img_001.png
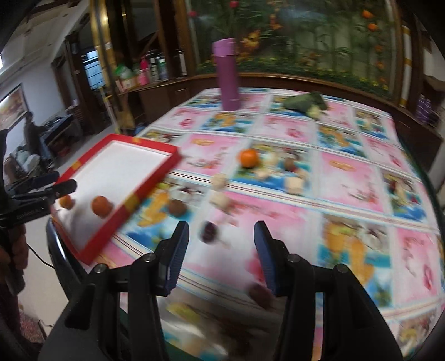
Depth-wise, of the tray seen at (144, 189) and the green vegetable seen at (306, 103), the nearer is the tray.
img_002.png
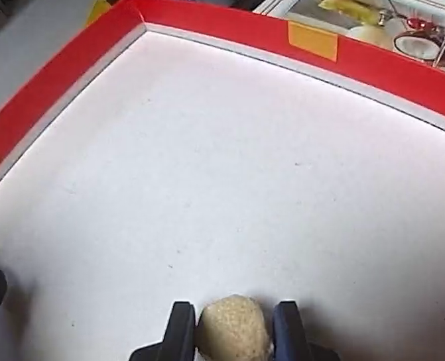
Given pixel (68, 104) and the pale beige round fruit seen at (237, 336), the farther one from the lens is pixel (68, 104).
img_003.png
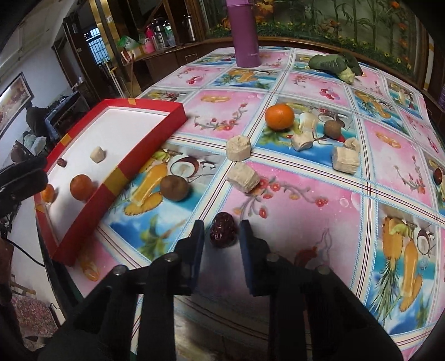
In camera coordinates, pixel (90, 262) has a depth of 12.8 cm.
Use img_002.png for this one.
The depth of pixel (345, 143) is 16.0 cm.
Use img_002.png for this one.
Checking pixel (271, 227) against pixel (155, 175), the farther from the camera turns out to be pixel (155, 175).
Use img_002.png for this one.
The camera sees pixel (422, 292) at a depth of 11.9 cm.
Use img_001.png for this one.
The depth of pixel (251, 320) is 12.4 cm.
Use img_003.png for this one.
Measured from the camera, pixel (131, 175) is 18.4 cm away.
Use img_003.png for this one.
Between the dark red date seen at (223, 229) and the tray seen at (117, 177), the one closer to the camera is the dark red date.
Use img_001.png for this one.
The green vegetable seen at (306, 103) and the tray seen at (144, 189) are 45.7 cm apart.
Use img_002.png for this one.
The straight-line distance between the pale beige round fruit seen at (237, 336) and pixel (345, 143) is 8.9 cm.
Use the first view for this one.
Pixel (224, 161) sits 30.7 cm from the camera.
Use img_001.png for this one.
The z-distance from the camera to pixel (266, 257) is 8.2 cm.
